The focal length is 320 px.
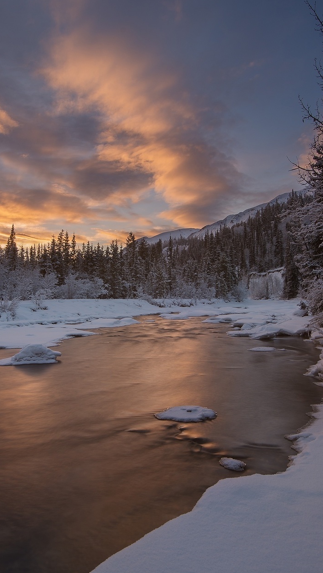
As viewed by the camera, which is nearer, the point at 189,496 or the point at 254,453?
the point at 189,496

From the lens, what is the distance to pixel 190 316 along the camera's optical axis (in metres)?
39.4

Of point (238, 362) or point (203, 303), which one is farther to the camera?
point (203, 303)

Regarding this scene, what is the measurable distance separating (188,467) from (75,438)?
96.7 inches

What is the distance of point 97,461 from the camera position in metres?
5.43

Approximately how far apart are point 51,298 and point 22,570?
3733cm

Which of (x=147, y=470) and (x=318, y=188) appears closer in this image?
(x=147, y=470)

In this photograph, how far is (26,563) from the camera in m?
3.25

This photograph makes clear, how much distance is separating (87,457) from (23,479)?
3.51 feet

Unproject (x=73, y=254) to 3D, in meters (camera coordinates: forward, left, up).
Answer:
(66.94, 18.36, 6.63)

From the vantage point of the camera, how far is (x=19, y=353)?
13.3 metres

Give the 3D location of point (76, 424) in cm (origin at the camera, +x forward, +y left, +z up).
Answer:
(712, 189, -306)

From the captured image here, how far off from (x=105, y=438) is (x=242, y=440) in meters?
2.65

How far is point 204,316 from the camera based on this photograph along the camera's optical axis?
40.7m

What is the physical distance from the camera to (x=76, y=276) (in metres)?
50.5

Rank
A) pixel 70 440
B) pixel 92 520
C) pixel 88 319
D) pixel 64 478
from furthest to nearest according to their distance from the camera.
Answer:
1. pixel 88 319
2. pixel 70 440
3. pixel 64 478
4. pixel 92 520

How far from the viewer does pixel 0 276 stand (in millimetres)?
49083

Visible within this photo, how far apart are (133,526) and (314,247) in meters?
20.8

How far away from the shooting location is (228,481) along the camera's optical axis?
4.47 m

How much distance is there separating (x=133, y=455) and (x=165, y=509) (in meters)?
1.68

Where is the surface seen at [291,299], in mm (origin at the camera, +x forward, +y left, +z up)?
(66111, -26530, -2691)

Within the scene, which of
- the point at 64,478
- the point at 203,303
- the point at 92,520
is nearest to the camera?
the point at 92,520

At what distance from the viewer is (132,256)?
66872 mm
